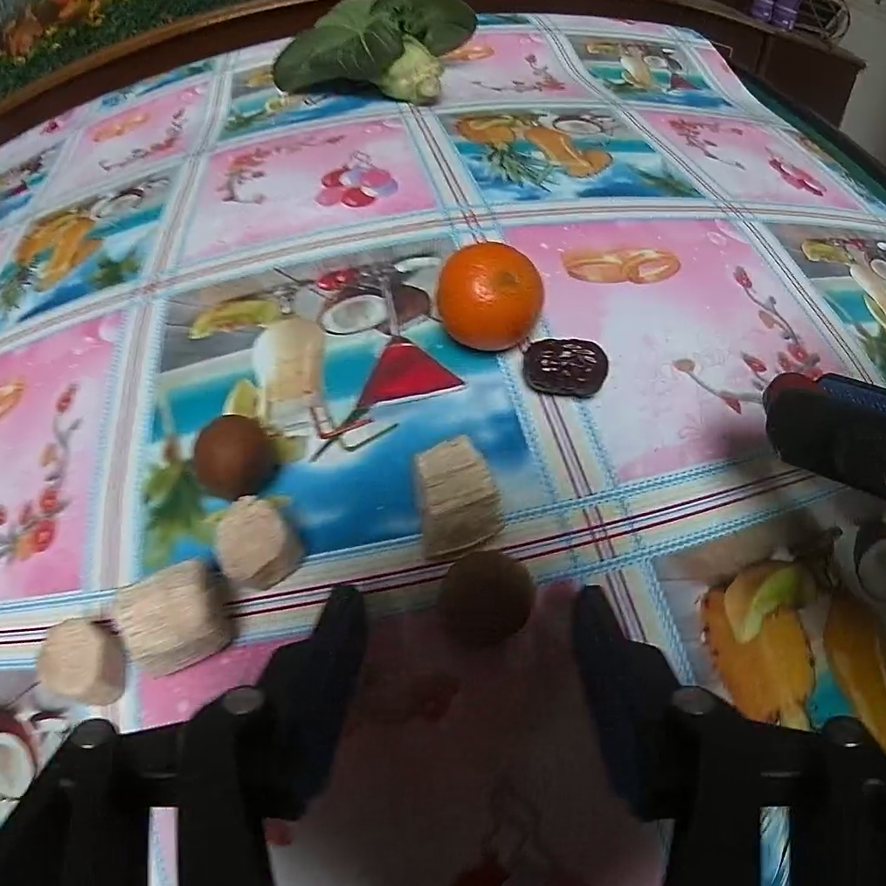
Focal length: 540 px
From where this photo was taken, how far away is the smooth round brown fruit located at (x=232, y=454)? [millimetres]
Depth: 134 millimetres.
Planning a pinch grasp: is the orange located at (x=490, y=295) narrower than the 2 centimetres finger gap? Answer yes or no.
no
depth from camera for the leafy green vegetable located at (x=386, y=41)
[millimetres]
Depth: 271 millimetres.
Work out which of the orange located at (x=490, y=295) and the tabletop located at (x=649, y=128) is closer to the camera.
Going with the orange.
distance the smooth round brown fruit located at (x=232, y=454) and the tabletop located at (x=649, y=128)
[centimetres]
Somewhere around 33.1 centimetres.
